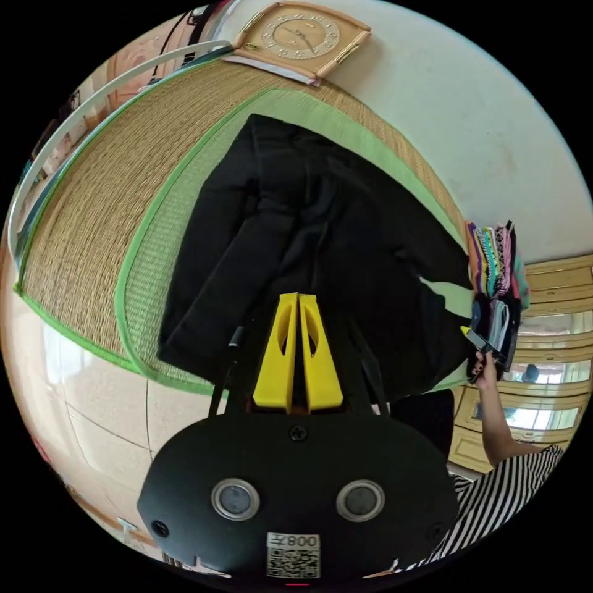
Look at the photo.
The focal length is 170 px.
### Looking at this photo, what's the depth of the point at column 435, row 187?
Estimated at 52.2 cm.

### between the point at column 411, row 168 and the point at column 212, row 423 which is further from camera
The point at column 411, row 168.

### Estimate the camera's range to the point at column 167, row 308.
Maybe 14.9 cm.

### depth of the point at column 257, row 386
Somewhere near 6.6 cm.

